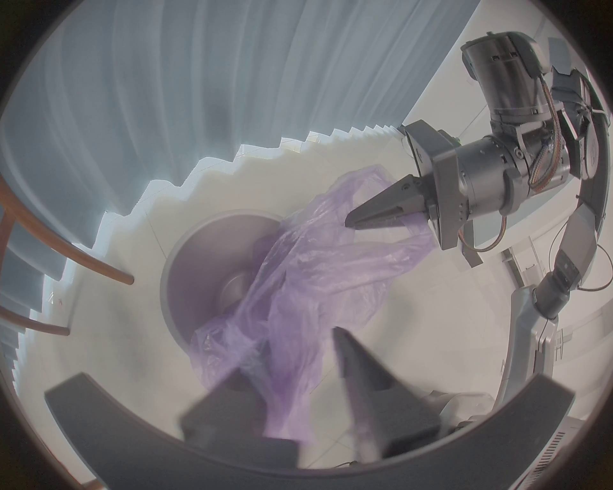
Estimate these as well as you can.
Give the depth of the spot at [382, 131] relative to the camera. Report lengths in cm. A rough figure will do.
129
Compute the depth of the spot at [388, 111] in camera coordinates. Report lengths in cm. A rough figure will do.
103
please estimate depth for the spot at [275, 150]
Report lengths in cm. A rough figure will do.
71
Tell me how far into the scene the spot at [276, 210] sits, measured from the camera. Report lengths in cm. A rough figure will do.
56
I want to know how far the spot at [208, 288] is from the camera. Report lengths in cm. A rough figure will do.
31
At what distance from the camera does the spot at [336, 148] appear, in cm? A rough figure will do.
86
